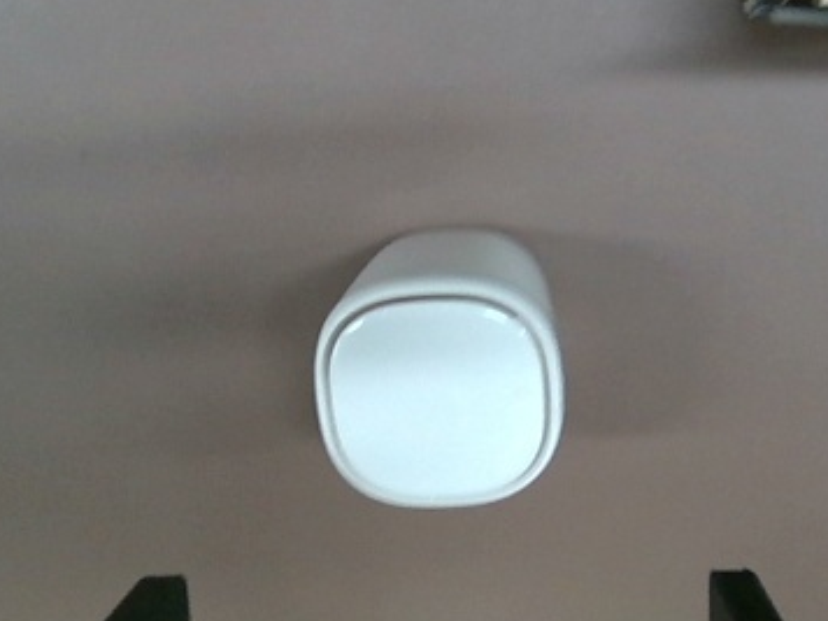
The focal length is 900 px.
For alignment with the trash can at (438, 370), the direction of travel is left.
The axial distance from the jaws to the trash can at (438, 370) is 31.6 cm.
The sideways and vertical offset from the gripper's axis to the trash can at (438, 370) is 3.2 cm left and 4.7 cm down.
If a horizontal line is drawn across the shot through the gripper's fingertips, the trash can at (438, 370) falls above it.
